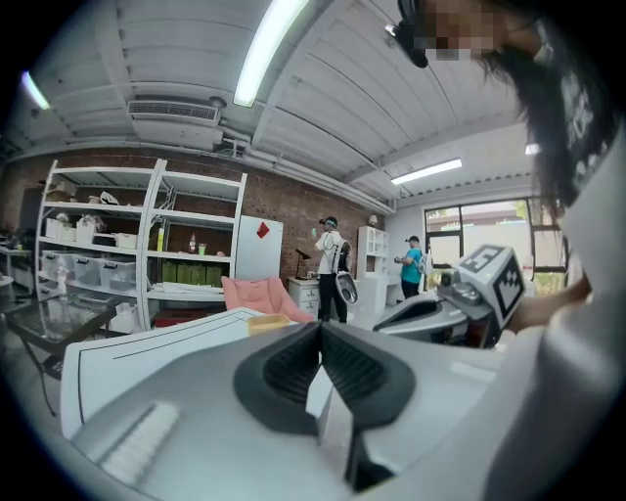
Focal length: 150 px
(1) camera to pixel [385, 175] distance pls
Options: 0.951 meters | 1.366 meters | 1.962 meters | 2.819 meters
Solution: 2.819 meters
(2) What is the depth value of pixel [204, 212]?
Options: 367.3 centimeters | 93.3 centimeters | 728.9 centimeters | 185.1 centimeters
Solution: 185.1 centimeters
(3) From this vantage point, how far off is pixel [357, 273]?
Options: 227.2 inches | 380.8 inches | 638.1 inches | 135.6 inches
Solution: 135.6 inches
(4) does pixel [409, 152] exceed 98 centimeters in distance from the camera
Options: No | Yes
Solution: Yes
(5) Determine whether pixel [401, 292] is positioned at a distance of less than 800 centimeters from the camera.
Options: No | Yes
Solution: Yes
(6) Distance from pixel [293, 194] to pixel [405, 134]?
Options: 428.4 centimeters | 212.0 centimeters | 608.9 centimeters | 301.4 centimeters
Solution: 212.0 centimeters
